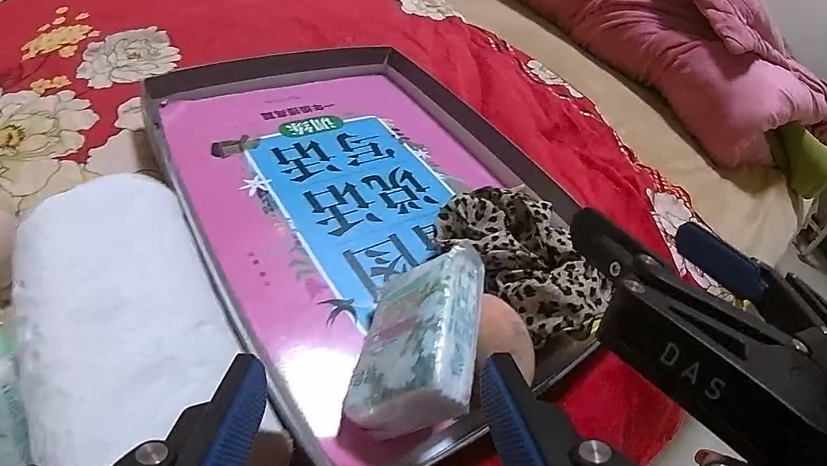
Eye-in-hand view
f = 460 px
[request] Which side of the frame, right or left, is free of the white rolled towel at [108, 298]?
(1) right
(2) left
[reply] 1
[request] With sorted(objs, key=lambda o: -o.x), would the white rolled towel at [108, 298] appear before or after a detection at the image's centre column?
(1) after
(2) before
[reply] 1
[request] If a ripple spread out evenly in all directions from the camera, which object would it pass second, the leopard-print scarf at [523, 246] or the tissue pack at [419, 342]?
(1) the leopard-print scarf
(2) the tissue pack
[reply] 1
